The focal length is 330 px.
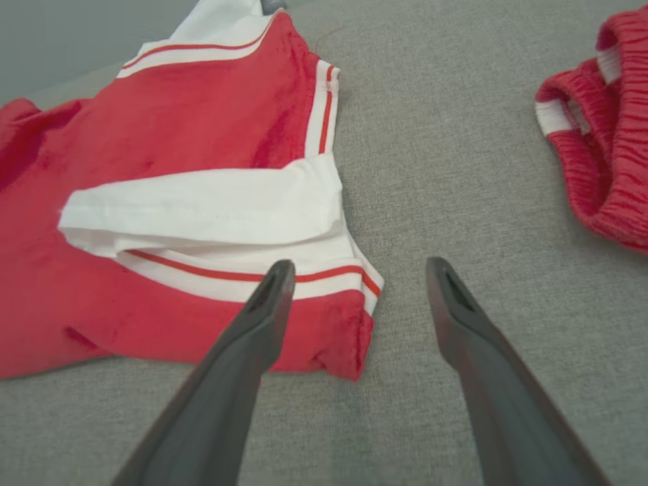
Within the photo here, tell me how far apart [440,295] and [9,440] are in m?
0.225

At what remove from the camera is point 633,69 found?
122mm

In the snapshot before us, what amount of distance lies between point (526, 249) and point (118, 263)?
0.211 m

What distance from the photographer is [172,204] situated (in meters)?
0.172

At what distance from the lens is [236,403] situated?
70 millimetres

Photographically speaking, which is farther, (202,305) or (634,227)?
(202,305)

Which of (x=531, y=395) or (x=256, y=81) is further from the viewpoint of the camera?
(x=256, y=81)

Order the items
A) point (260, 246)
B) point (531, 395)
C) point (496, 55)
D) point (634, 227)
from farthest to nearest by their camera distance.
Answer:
point (496, 55), point (260, 246), point (634, 227), point (531, 395)

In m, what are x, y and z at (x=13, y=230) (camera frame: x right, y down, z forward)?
(-0.211, -0.009, 0.230)

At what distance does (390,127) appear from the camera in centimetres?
18.9

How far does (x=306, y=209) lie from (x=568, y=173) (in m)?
0.122

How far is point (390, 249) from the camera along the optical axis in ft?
0.514

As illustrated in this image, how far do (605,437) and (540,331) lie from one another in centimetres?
4.1

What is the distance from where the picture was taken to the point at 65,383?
173 millimetres

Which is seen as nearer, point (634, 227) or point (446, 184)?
point (634, 227)

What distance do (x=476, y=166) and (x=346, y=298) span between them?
9.6cm

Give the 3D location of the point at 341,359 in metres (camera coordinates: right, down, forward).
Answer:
(0.007, 0.048, 0.135)

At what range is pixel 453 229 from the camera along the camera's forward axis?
0.501ft

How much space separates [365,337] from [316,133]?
0.118m

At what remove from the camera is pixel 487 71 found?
0.192 meters

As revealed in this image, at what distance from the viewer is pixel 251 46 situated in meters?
0.223

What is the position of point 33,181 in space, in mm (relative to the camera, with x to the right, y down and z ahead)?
(-213, -45, 249)

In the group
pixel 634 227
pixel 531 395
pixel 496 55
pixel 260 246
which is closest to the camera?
pixel 531 395
